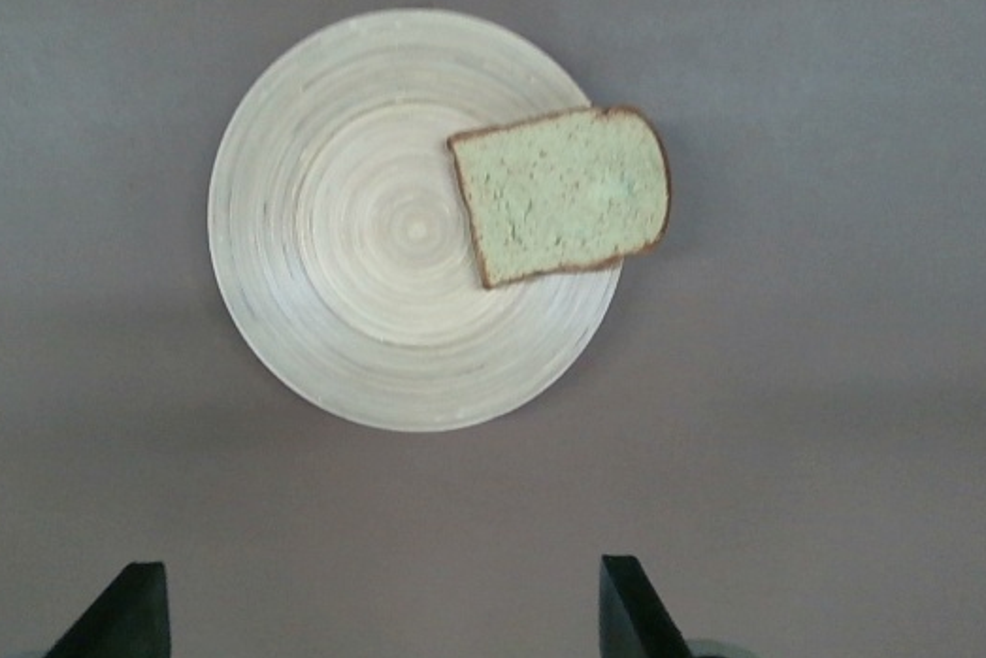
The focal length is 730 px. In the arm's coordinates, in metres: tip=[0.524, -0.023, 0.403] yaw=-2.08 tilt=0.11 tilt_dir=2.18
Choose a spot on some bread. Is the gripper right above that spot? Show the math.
Bread: pixel (564, 189)
Where the gripper would land: (446, 279)
Gap right in the picture ≈ 0.085 m
Gap up in the picture ≈ 0.068 m
Picture right, in the arm's axes = (cos(yaw), sin(yaw)) = (cos(-2.08), sin(-2.08)) = (-0.487, -0.873)
Picture up, in the arm's axes = (-sin(yaw), cos(yaw)) = (0.873, -0.487)
Move = gap right * picture right + gap up * picture up = 0.085 * (-0.487, -0.873) + 0.068 * (0.873, -0.487) = (0.018, -0.107) m
New position = tip + move = (0.524, -0.023) + (0.018, -0.107) = (0.542, -0.130) m
Length of the move = sqrt(0.018^2 + (-0.107)^2) = 0.109 m
Lined up (within 0.02 m)? 0.109 >= 0.02, so no
